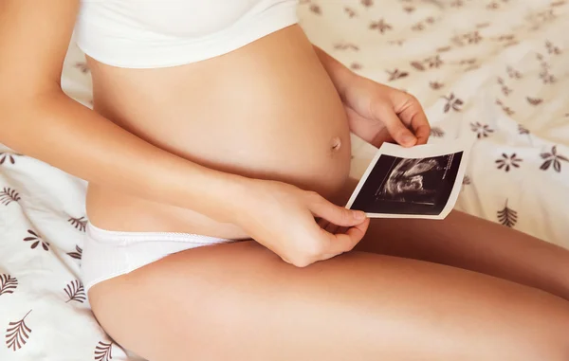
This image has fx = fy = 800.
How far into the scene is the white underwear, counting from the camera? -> 39.6 inches.
